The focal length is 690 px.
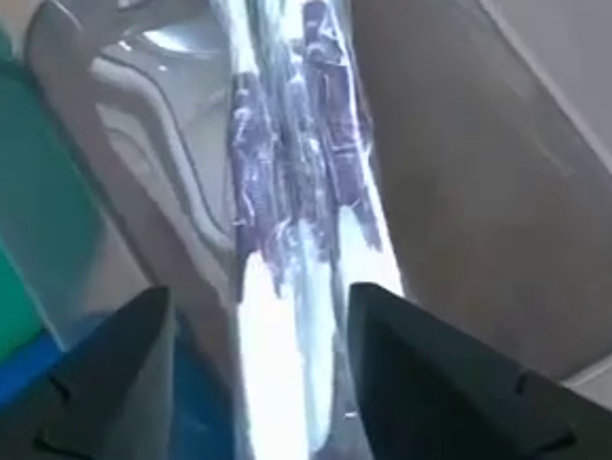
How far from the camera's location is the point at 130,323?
8.7cm

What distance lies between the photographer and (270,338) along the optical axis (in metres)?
0.165

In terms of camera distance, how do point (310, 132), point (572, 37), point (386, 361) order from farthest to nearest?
point (572, 37) → point (310, 132) → point (386, 361)

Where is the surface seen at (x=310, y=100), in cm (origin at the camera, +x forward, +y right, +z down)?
(16.7, 0.1, -3.1)

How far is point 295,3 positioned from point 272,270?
0.216 ft

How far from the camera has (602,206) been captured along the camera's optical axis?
0.190 m

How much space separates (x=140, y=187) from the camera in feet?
0.672

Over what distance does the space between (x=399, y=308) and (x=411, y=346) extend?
1.4 centimetres

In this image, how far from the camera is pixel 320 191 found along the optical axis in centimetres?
16.6

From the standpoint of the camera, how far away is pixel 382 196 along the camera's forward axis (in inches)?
7.74

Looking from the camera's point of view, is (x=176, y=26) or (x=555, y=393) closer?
(x=555, y=393)

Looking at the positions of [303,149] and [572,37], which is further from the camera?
[572,37]

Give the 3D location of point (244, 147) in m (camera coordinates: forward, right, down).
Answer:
(0.171, -0.016, -0.021)

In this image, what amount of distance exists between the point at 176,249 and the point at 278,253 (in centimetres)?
4.9

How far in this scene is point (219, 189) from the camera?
0.202 metres

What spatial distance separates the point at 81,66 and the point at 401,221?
0.108 meters

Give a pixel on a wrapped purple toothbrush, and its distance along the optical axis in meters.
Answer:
[272, 213], 0.168 meters

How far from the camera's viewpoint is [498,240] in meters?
0.193
